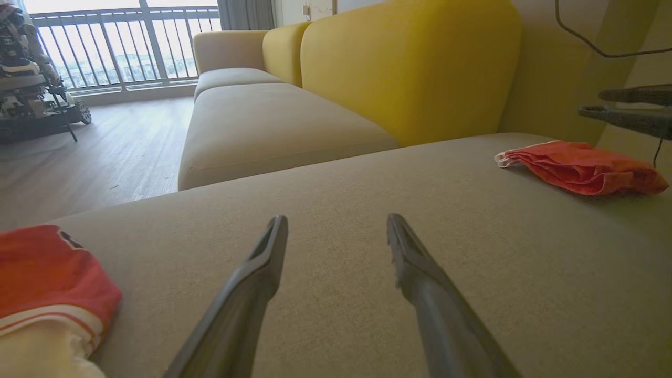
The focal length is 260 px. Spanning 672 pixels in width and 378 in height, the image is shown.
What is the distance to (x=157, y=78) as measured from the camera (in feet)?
10.657

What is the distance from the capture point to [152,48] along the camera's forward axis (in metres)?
3.084

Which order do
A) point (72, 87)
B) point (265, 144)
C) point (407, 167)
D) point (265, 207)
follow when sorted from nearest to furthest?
point (265, 207), point (407, 167), point (265, 144), point (72, 87)

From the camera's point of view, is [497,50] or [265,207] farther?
[497,50]

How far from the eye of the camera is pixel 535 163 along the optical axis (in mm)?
359

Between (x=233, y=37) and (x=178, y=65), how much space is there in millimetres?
1406

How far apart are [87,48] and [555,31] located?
4.339 metres

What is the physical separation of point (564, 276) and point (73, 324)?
0.385m

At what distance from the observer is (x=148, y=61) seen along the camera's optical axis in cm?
312.8

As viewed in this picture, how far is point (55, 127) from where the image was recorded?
6.574ft

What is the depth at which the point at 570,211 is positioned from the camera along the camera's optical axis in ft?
1.006

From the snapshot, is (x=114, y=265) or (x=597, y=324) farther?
(x=114, y=265)

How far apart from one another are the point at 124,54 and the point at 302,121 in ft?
12.142

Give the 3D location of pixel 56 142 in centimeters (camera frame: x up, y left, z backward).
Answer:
(43.8, 212.1, -183.3)

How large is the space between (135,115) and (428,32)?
2.874 metres

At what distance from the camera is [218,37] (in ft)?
7.807

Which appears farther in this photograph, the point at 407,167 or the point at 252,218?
the point at 407,167

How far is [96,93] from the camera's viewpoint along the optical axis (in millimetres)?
2942

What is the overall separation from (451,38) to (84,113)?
3059 millimetres

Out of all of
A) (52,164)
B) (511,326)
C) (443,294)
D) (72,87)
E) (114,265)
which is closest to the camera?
(443,294)

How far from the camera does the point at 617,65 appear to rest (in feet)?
1.942

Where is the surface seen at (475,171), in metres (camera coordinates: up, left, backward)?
(0.045, -0.215, -0.393)

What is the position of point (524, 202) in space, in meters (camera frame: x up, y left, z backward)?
(-0.003, -0.239, -0.319)
